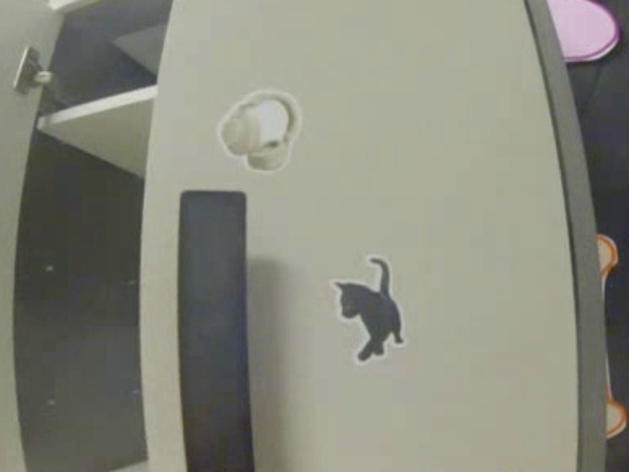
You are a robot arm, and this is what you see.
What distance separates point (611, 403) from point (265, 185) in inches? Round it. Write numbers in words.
Twenty-four inches.
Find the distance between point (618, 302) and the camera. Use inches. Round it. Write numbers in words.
Twenty-four inches.
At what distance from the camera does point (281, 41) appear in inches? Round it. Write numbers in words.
Eleven inches.
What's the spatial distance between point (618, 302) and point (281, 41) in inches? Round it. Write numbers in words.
Twenty-three inches.
